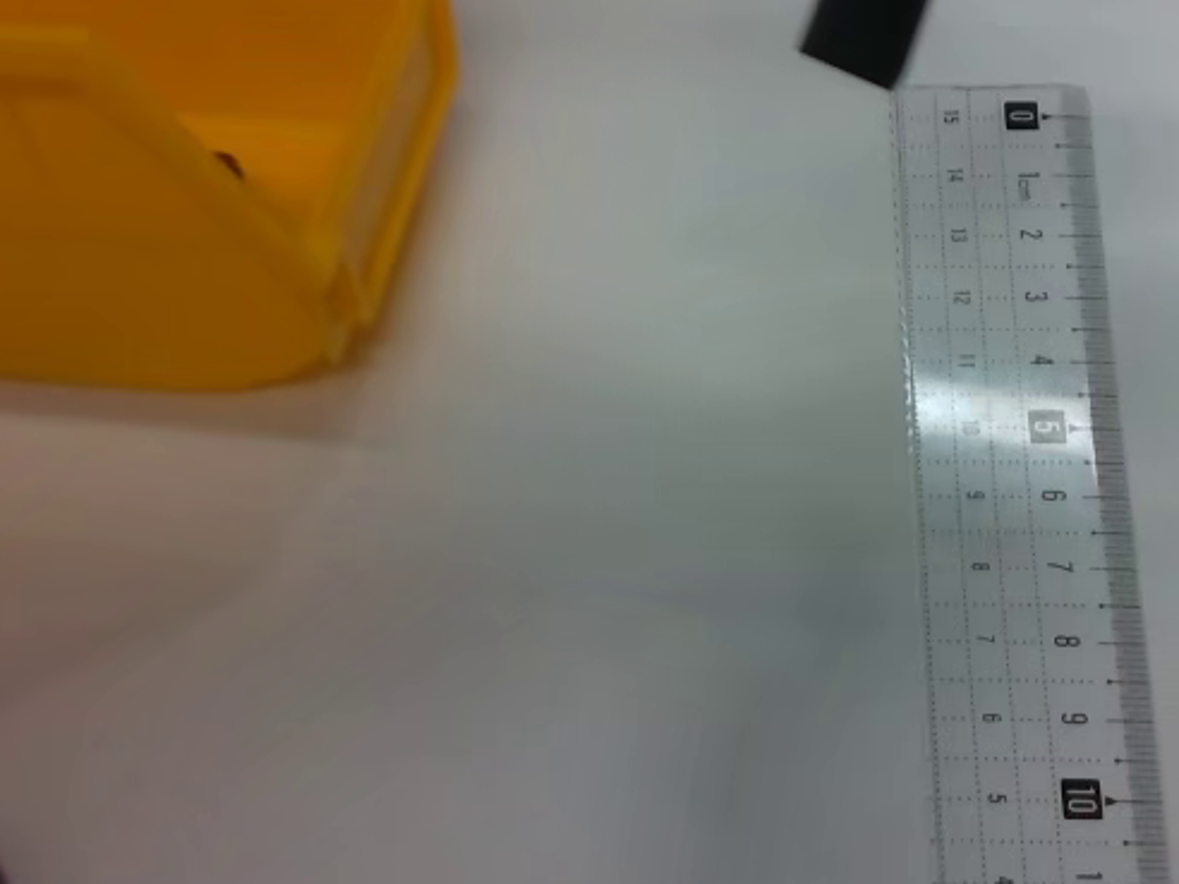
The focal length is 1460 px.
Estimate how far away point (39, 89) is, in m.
0.29
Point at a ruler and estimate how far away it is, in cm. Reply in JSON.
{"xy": [1050, 863], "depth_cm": 29.4}
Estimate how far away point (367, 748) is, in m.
0.31
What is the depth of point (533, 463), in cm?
36.5
